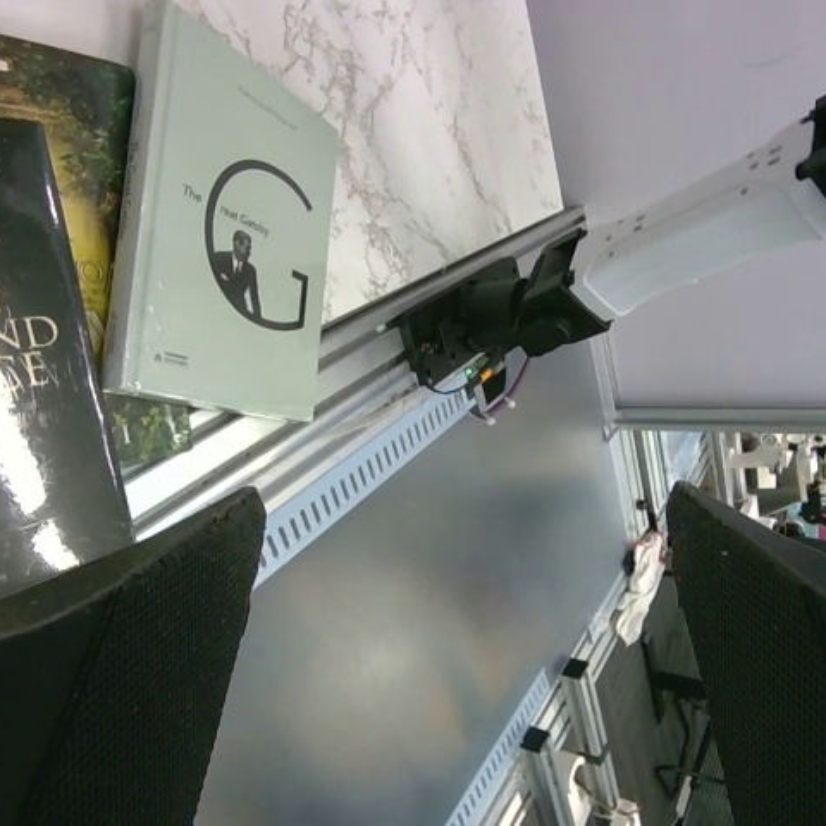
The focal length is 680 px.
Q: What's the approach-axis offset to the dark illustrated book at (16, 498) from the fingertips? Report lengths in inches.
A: 3.4in
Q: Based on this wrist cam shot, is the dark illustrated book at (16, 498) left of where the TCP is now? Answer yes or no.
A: yes
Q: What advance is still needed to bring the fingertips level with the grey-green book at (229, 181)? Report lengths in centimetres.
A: 28.1cm
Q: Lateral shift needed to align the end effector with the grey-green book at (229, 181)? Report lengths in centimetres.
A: left by 13.9cm
